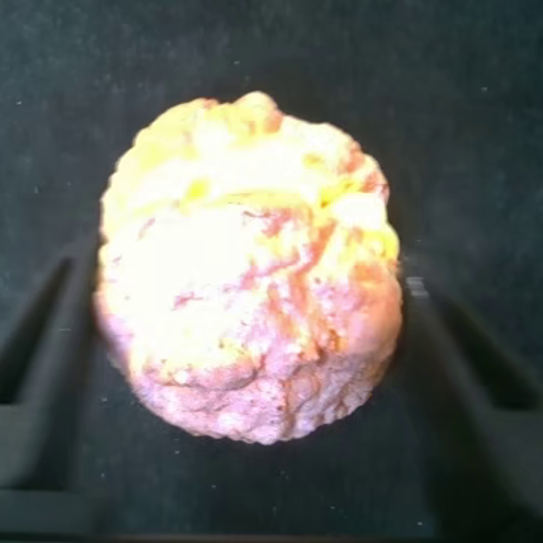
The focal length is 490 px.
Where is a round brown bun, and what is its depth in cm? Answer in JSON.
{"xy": [249, 293], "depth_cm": 8.9}
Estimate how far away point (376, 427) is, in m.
0.147
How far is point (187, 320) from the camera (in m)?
0.091
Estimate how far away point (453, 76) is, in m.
0.120
